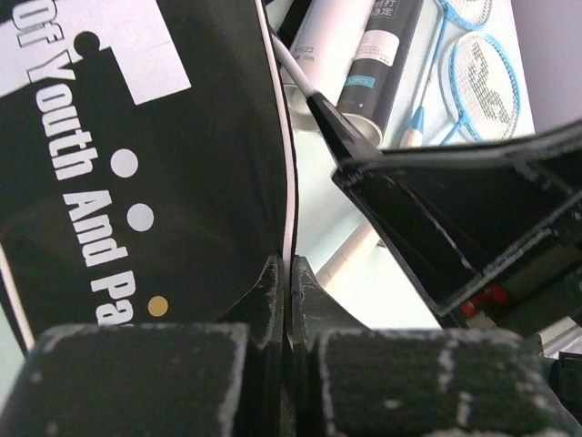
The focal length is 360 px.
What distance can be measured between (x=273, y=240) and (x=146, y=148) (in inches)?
2.71

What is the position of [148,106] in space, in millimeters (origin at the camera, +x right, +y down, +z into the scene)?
(-64, -51, 156)

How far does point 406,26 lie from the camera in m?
0.402

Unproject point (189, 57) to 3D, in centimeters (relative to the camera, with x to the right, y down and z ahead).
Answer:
(-4.7, -7.3, 15.8)

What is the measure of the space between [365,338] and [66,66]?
186 mm

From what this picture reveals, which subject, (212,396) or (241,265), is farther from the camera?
(241,265)

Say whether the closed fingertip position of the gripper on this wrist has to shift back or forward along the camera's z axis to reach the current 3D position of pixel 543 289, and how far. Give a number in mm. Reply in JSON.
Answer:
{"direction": "back", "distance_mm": 31}

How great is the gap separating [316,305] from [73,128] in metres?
0.138

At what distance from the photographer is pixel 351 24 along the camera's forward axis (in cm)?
36.4

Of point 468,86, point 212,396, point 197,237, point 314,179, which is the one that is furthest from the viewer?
point 468,86

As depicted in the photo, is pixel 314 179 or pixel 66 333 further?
pixel 314 179

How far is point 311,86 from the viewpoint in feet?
0.608

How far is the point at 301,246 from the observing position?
0.365m

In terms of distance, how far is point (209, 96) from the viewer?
0.156 metres

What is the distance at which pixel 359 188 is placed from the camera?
0.169 m

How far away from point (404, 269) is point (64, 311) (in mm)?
151

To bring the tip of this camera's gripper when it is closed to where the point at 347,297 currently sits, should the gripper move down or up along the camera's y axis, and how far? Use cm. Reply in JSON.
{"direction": "down", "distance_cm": 6.6}

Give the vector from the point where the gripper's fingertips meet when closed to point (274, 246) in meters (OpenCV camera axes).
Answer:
(-0.007, -0.007, 0.001)

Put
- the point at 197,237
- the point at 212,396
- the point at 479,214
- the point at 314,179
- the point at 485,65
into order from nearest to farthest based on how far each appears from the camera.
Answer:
the point at 212,396 < the point at 479,214 < the point at 197,237 < the point at 314,179 < the point at 485,65

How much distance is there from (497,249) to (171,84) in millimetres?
150

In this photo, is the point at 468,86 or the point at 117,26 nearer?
the point at 117,26

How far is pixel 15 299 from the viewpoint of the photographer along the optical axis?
0.154m

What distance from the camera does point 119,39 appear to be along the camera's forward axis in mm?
159

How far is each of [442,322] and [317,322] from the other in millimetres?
88

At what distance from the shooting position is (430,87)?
515 mm

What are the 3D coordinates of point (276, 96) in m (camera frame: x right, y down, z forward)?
(-0.008, -0.055, 0.156)

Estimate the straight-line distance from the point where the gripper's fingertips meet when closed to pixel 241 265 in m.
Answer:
0.021
